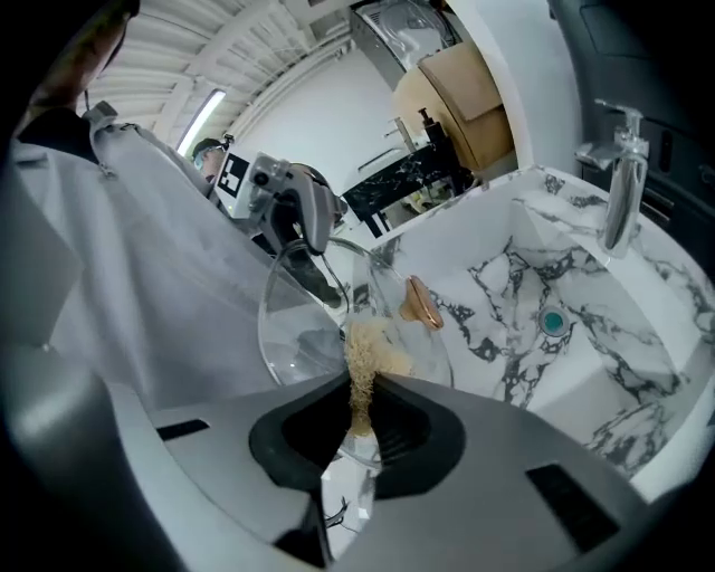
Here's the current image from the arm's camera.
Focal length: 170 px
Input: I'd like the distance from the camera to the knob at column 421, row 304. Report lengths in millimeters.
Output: 171
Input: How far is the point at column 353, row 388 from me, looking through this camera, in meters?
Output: 0.096
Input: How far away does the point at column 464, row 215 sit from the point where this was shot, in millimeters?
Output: 278
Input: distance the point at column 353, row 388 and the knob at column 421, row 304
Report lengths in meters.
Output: 0.111
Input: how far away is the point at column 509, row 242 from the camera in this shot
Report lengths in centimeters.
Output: 31.5
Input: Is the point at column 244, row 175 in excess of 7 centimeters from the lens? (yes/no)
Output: Yes.
